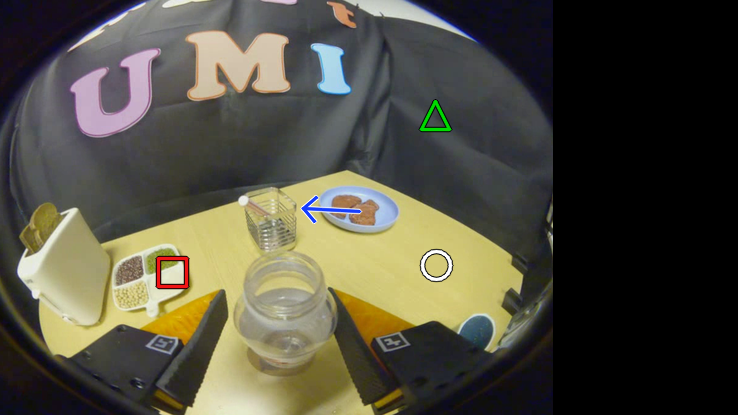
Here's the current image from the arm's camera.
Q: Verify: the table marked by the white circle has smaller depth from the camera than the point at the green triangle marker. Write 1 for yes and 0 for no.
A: 1
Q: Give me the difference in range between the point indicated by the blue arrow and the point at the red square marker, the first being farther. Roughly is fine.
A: roughly 21 cm
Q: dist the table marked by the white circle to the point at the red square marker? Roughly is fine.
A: roughly 47 cm
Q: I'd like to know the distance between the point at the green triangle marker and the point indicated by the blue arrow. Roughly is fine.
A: roughly 96 cm
